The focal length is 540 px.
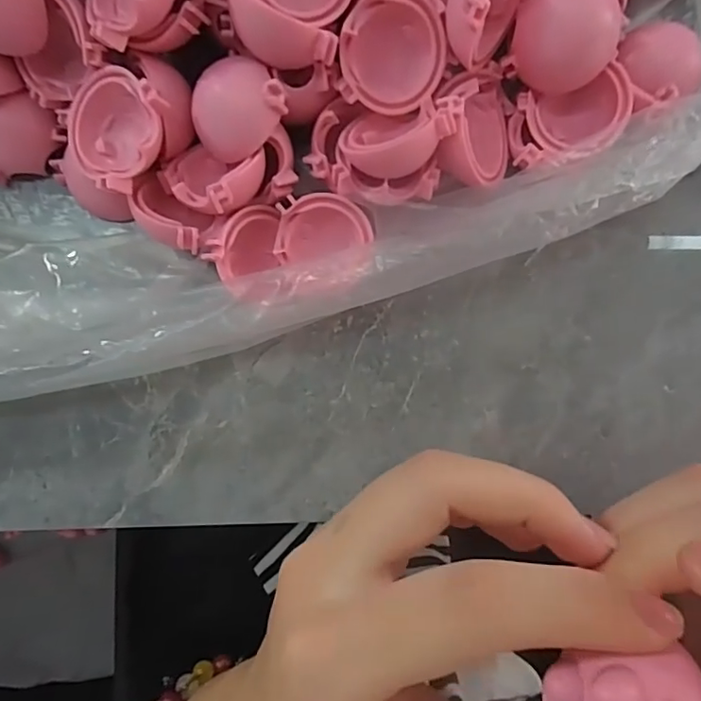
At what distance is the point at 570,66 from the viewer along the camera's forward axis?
14.8 centimetres

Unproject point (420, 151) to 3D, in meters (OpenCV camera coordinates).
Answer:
(0.020, -0.054, 0.149)

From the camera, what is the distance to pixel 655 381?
0.610 ft

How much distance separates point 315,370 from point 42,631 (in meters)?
0.882

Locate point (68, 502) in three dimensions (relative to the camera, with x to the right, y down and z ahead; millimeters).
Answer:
(-93, 51, 181)

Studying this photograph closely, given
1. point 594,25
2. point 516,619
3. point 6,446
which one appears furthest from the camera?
point 6,446

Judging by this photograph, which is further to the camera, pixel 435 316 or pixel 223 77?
pixel 435 316

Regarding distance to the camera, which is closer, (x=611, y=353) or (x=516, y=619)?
(x=516, y=619)

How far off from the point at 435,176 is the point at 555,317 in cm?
6.7

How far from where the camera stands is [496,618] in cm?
10.3

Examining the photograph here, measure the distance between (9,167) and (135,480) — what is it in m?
0.107

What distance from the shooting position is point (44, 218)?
18.1 cm

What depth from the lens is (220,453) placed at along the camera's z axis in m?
0.184

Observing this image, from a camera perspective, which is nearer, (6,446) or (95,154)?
(95,154)

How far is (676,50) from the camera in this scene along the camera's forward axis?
167 millimetres

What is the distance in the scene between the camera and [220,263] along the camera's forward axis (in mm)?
164

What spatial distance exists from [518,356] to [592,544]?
0.077m

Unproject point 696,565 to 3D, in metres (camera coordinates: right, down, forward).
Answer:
(0.063, 0.039, 0.094)

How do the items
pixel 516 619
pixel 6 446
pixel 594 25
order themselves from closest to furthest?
pixel 516 619 < pixel 594 25 < pixel 6 446

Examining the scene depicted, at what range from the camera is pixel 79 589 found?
2.674 feet

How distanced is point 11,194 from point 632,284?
0.686 feet

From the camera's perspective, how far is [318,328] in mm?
183

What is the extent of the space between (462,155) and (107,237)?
115mm
